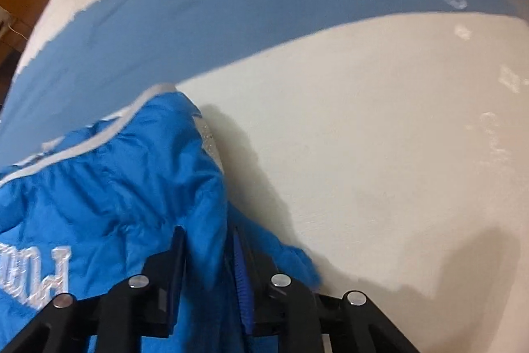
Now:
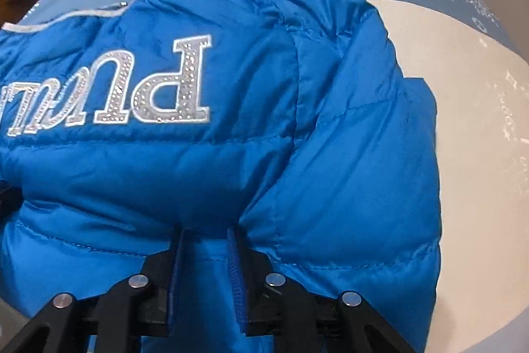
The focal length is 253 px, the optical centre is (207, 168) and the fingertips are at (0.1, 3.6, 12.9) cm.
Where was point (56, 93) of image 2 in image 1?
[16, 262]
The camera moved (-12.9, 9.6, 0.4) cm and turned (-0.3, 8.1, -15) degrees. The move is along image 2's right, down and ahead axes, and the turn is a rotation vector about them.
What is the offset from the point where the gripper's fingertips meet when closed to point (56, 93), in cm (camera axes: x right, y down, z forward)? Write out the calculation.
Match in image 1: (16, 262)
Lens distortion: too large to triangulate
Depth by eye ≈ 14.9 cm
Right of the camera ≈ -10.6 cm
Down from the camera ≈ -5.3 cm
Offset = (right, down, depth) − fingertips = (-10.6, -5.3, 14.9) − (0.1, 3.6, 12.9) = (-10.7, -8.9, 2.0) cm
Between the fingers? no
